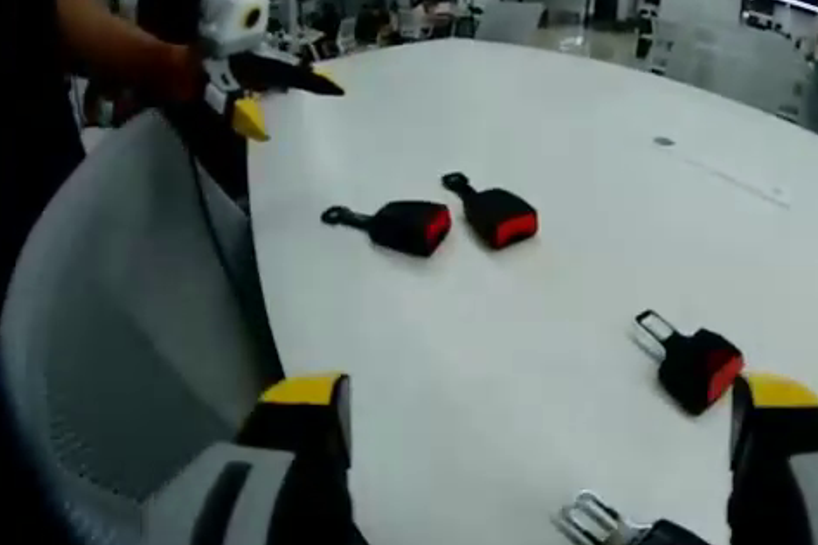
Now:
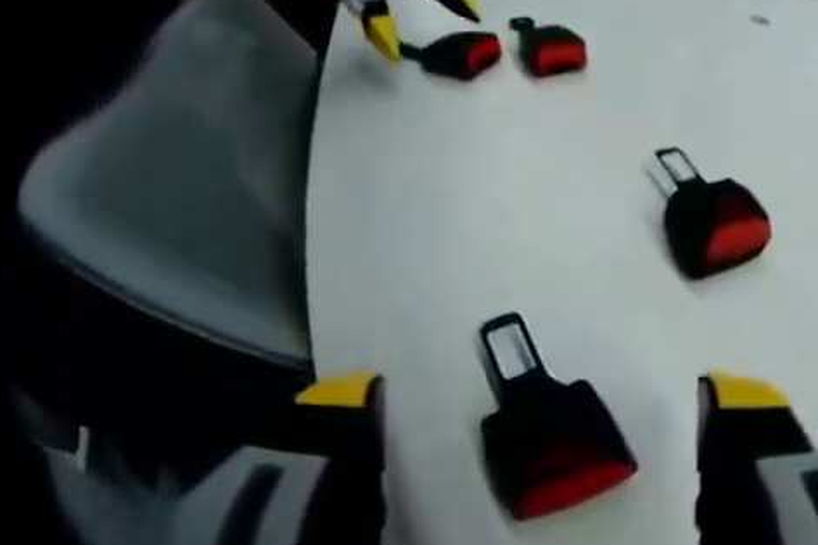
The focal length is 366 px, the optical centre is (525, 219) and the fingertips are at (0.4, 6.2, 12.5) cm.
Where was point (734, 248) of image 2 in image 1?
[723, 385]
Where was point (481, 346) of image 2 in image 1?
[566, 525]
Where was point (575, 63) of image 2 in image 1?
[529, 231]
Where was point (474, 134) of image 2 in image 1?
[454, 320]
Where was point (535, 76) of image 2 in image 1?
[491, 248]
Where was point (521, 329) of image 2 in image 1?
[594, 502]
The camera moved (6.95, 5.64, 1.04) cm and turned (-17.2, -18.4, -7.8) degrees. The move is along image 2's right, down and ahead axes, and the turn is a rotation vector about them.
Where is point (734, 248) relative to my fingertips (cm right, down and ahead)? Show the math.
In image 1: (723, 385)
Lens distortion: too large to triangulate
Depth ~ 15.9 cm
Right of the camera ~ 10.2 cm
Down from the camera ~ 1.4 cm
From the fingertips = (right, down, depth) - fingertips = (10.2, 1.4, 15.9) - (0.4, 6.2, 12.5) = (9.8, -4.8, 3.4) cm
Would the fingertips close on that exact spot? no
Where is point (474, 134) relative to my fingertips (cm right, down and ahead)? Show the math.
In image 1: (454, 320)
Lens distortion: small
With the camera's turn undone = (454, 320) rotated by (17.2, 18.4, 7.8) degrees = (568, 204)
Disparity in x = 568 - 474 = 94 px
Pixels from centre = 568 - 525 = 43 px
Depth = (focal length * move right - pixels from centre * move ahead) / disparity = (366 * 6.95 - 43 * 1.04) / 94 = (2543.7 - 44.72) / 94 = 2498.98 / 94 = 26.6 cm
Right of the camera ~ -3.8 cm
Down from the camera ~ -6.4 cm
From the fingertips = (right, down, depth) - fingertips = (-3.8, -6.4, 26.6) - (0.4, 6.2, 12.5) = (-4.2, -12.6, 14.1) cm
Would the fingertips close on that exact spot? no
